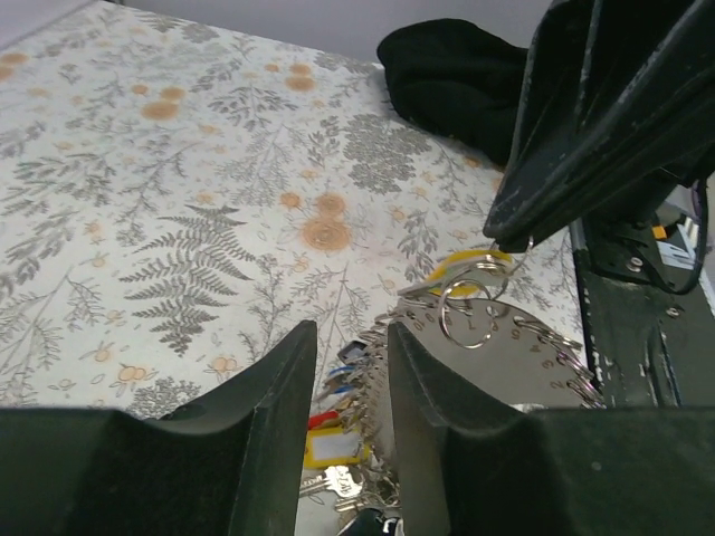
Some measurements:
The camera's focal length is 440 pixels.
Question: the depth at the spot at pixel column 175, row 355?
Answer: Maybe 30.2 cm.

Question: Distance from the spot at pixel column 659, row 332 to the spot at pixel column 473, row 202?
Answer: 20.6 cm or so.

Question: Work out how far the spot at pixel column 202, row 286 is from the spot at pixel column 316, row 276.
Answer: Roughly 9.1 cm in a straight line.

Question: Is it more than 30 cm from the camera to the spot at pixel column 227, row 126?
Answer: yes

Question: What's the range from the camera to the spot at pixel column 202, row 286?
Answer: About 34.4 cm from the camera.

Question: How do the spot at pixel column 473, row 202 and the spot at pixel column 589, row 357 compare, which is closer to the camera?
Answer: Looks like the spot at pixel column 589, row 357.

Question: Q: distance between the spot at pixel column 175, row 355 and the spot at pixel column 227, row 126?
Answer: The distance is about 29.1 cm.

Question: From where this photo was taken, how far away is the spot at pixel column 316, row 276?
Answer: That's 36.4 cm.

